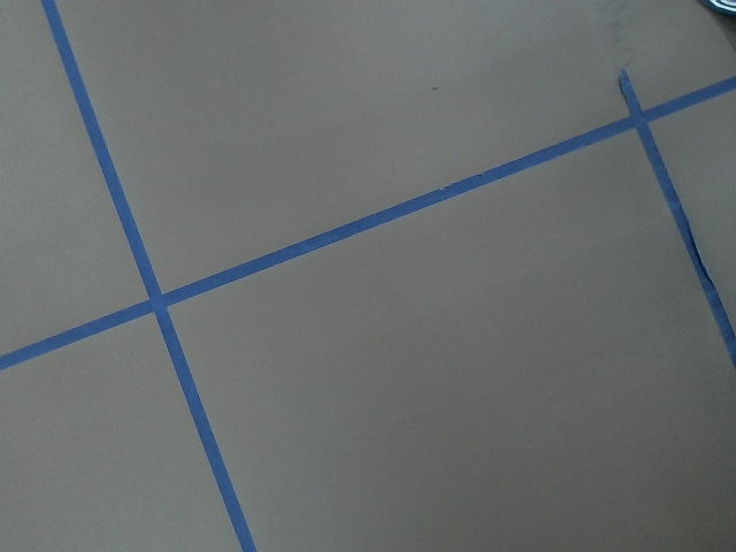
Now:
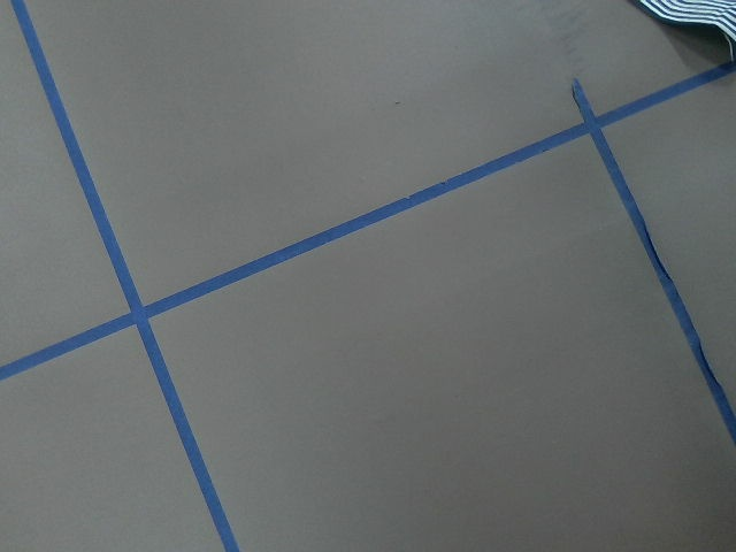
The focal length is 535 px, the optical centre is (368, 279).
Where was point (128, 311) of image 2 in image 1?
[146, 298]
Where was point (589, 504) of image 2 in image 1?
[618, 514]
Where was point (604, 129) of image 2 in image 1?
[651, 124]
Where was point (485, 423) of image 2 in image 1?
[514, 428]
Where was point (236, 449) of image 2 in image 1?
[255, 445]
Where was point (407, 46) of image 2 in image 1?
[447, 28]
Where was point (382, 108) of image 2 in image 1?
[418, 93]
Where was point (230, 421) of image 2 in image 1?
[250, 416]
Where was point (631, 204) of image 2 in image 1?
[676, 204]
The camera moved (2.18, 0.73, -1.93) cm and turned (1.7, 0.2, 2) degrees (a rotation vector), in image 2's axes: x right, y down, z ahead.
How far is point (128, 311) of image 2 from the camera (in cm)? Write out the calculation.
Match in image 1: (146, 298)
Lens distortion: small
With the camera's turn undone = (146, 298) rotated by (-1.7, -0.2, -2) degrees = (145, 322)
Parallax in x = 145 - 128 = 17 px
Pixels from centre = 145 - 368 = -223 px
Depth = (focal length × move right - pixels from centre × move ahead) / parallax = (535 × 2.18 - (-223) × (-1.93)) / 17 = (1166.3 - 430.39) / 17 = 735.91 / 17 = 43.3 cm
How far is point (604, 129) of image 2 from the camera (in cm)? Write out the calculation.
Match in image 1: (651, 124)
Lens distortion: small
With the camera's turn undone = (651, 124) rotated by (-1.7, -0.2, -2) degrees = (641, 132)
Parallax in x = 641 - 604 = 37 px
Pixels from centre = 641 - 368 = 273 px
Depth = (focal length × move right - pixels from centre × move ahead) / parallax = (535 × 2.18 - 273 × (-1.93)) / 37 = (1166.3 - (-526.89)) / 37 = 1693.19 / 37 = 45.8 cm
